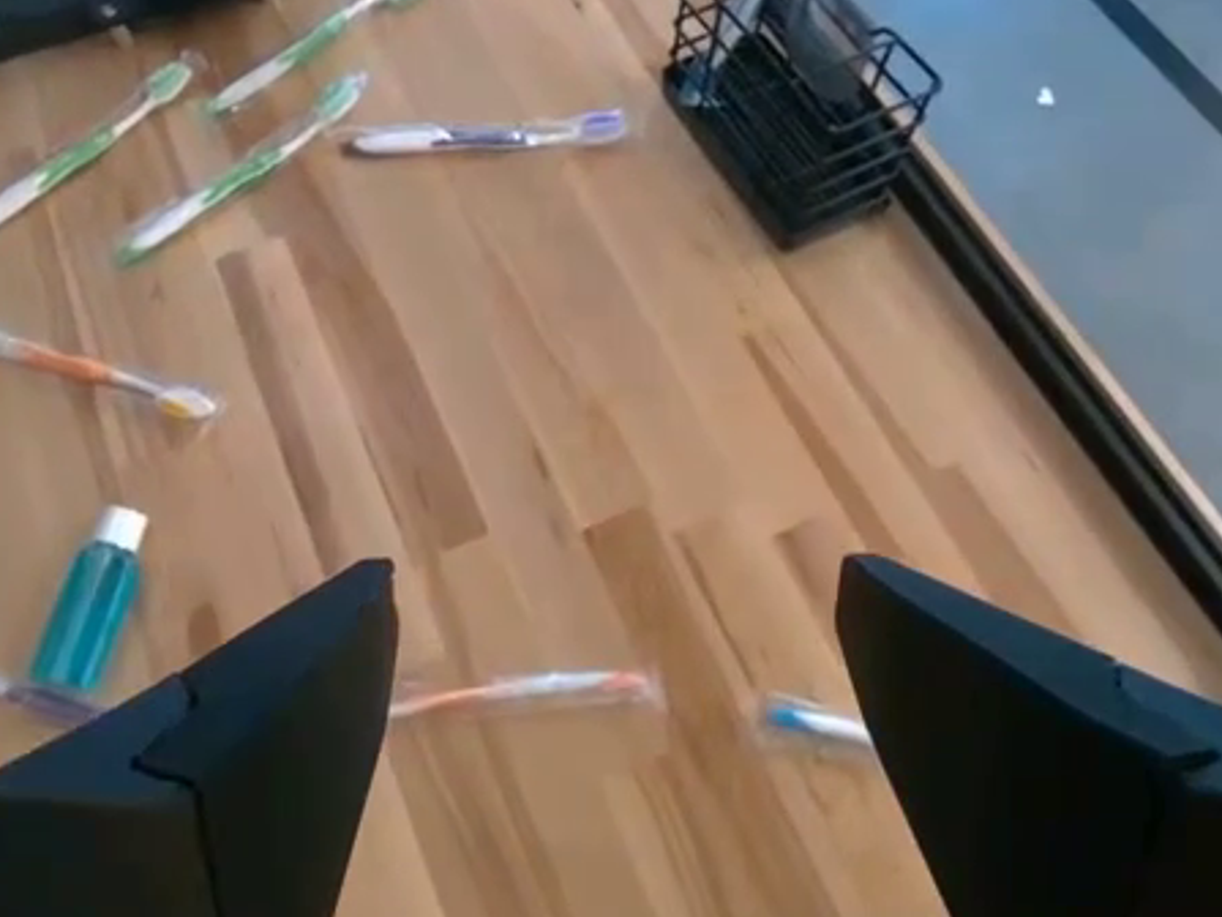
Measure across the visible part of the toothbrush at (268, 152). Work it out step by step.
Real size ≈ 20.2 cm
Opposite edges: (119, 260), (367, 82)
Size in pixels = √((367 - 119)² + (260 - 82)²) = 305 px
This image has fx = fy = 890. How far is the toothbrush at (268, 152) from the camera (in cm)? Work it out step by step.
Depth = focal length · real size / size in pixels = 890 · 20.2 / 305 = 58.9 cm
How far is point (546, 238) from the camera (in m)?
0.549
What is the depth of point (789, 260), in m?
0.542
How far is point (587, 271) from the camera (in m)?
0.540
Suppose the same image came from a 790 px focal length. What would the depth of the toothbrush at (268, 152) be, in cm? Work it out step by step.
Depth = focal length · real size / size in pixels = 790 · 20.2 / 305 = 52.3 cm
